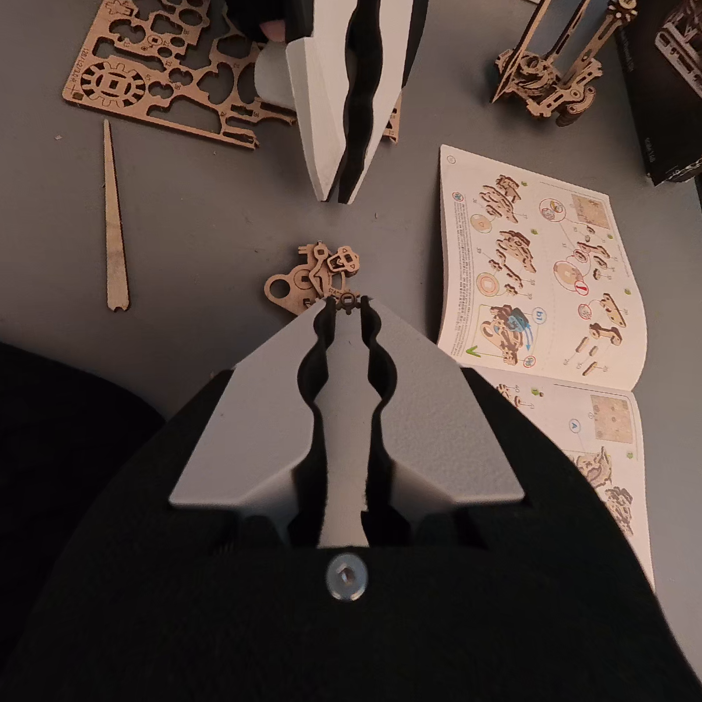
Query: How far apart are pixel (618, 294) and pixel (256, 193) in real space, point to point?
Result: distance from pixel (618, 294) to pixel (256, 193) is roughly 23.6 cm
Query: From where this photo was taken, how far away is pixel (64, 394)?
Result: Pixel (64, 394) is at a depth of 14.1 cm.
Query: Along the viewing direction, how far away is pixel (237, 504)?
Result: In camera coordinates, pixel (237, 504) has a depth of 6.5 cm.
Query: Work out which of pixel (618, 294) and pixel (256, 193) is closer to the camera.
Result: Of pixel (618, 294) and pixel (256, 193), the camera is closer to pixel (256, 193).
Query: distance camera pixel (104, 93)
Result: Pixel (104, 93) lies at roughly 18.2 cm from the camera.
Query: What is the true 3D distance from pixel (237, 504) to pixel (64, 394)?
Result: The distance separating pixel (237, 504) and pixel (64, 394) is roughly 11.9 cm.
